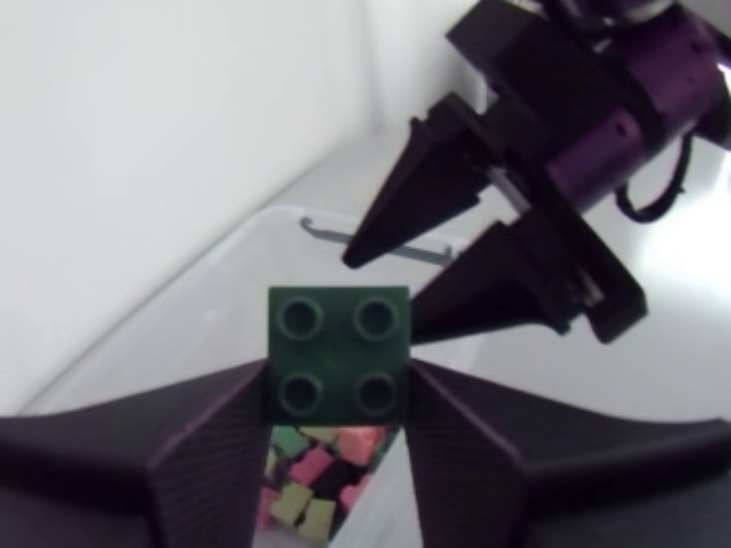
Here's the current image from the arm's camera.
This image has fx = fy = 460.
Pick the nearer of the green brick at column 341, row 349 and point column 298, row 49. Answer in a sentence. Of the two, the green brick at column 341, row 349 and point column 298, row 49, the one nearest the camera is the green brick at column 341, row 349.
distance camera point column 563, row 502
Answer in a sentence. Looking through the camera, point column 563, row 502 is about 0.041 meters away.
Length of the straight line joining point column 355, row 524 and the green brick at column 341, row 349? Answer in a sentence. Point column 355, row 524 and the green brick at column 341, row 349 sit about 0.105 meters from each other.
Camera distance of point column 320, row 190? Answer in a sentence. The z-distance from the camera to point column 320, row 190 is 0.731 meters.
